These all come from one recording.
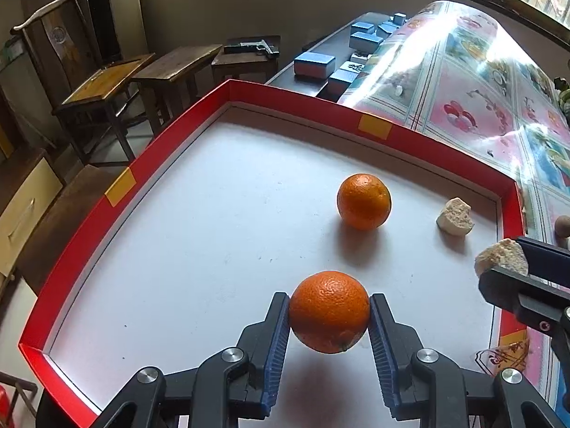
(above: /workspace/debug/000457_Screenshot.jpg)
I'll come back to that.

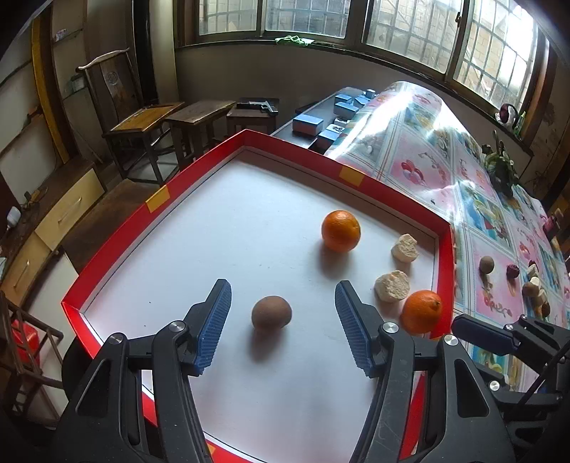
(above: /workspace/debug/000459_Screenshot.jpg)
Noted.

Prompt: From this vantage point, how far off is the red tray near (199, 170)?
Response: The depth is 8 inches.

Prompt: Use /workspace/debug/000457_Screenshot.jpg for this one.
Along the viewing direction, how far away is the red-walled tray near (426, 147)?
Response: I'd say 8 inches.

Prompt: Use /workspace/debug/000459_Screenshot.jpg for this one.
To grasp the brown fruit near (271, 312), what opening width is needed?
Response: Around 1 inch across.

